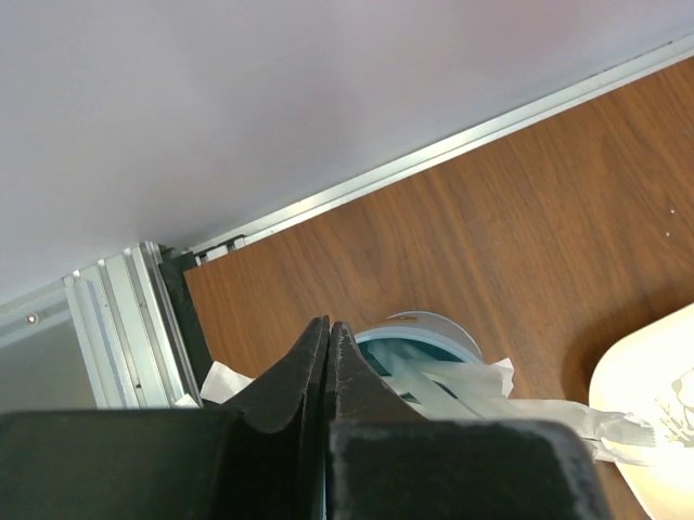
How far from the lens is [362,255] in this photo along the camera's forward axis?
35.2cm

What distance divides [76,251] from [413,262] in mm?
287

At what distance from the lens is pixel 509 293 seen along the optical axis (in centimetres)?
32.5

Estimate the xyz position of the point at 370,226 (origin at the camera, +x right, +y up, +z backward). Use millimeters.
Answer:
(14, 30, -352)

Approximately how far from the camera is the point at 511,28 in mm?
257

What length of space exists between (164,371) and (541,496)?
405 mm

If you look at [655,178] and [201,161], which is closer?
[201,161]

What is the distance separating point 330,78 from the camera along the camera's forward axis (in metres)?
0.245

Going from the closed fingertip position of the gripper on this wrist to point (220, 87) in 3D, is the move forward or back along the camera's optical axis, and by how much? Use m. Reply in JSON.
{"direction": "forward", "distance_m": 0.071}

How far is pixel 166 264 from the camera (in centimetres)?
40.4

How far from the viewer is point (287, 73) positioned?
0.747ft

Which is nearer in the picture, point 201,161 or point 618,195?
point 201,161

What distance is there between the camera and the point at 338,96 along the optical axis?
10.52 inches

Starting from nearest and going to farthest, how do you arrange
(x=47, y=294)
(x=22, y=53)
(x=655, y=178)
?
1. (x=22, y=53)
2. (x=655, y=178)
3. (x=47, y=294)

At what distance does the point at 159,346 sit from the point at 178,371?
0.029 meters

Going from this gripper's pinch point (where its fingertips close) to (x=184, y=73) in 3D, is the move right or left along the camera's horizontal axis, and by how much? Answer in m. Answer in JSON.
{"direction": "left", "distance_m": 0.073}

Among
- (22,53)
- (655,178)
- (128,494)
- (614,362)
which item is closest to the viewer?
(128,494)

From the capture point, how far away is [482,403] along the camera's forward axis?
0.158 metres

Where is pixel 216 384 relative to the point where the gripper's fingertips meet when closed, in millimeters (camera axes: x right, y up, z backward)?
(-42, -20, -6)

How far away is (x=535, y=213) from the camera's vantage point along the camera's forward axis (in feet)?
1.067

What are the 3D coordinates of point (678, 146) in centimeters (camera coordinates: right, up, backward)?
(23.9, 8.6, -30.8)

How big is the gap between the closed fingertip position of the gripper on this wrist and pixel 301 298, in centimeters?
21.4

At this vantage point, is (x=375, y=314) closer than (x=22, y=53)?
No

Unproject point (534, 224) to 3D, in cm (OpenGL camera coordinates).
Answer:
(13.9, 3.0, -32.5)

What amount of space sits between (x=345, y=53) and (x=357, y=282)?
0.179 m

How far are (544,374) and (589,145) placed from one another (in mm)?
178

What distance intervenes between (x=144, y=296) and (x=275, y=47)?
0.905 feet
